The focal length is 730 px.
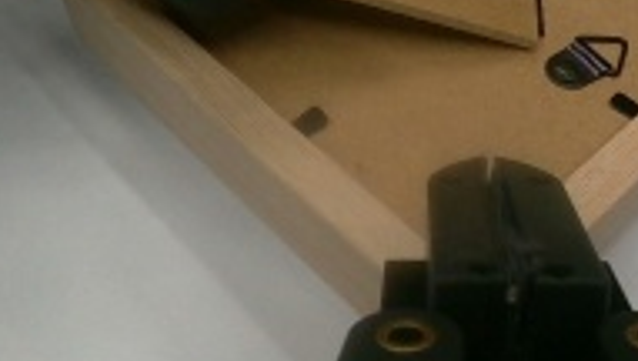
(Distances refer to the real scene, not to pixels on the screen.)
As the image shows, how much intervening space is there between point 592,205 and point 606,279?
0.030m

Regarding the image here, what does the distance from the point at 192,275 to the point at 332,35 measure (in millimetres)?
56

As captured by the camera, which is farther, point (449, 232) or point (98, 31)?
point (98, 31)

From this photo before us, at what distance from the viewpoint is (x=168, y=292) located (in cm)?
14.7

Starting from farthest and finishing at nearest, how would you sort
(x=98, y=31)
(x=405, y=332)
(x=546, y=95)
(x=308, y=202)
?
(x=98, y=31) → (x=546, y=95) → (x=308, y=202) → (x=405, y=332)

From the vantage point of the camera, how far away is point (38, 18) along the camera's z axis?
0.198 meters

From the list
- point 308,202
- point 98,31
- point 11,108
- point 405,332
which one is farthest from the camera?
point 11,108

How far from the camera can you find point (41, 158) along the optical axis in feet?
0.556

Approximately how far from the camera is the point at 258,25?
15.2cm

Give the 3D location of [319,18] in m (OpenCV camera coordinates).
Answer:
(0.001, -0.034, 0.152)

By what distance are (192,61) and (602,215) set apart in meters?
0.075

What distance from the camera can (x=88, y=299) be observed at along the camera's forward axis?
0.147 meters

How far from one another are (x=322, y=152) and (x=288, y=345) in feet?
0.148

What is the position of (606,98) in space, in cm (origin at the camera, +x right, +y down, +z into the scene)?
(5.6, -1.6, 13.5)

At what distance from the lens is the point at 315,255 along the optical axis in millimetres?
123

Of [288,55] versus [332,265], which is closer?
[332,265]

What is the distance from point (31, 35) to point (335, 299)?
0.108m

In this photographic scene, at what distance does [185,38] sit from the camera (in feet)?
0.451

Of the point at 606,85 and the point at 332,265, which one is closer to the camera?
the point at 332,265

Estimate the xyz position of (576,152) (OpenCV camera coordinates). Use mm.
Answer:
(46, -5, 124)

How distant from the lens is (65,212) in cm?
16.0

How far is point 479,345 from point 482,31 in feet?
0.276

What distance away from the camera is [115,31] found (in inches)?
5.78
